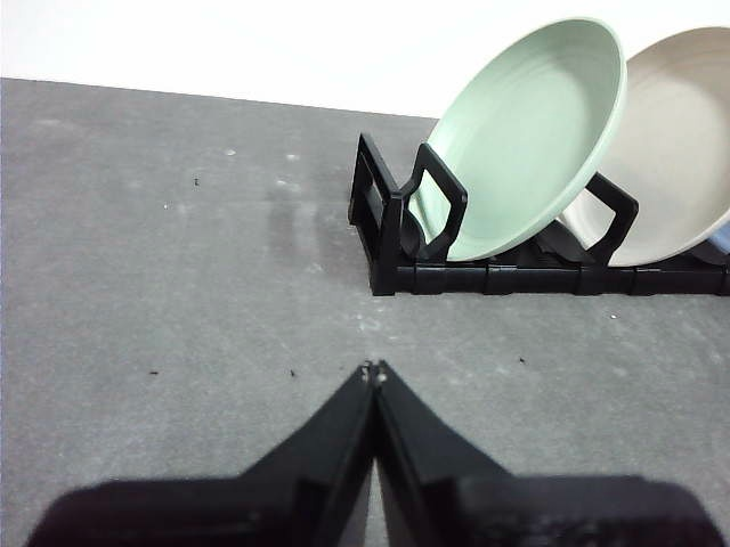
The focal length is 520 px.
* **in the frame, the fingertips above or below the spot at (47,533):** Above.
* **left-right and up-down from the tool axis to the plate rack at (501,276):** Right by 9.6 cm, down by 6.6 cm.
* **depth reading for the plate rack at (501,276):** 38.8 cm.
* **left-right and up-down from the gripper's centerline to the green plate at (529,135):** Right by 12.0 cm, up by 3.2 cm.
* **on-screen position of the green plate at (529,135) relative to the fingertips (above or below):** Above.
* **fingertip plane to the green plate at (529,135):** 29.7 cm.
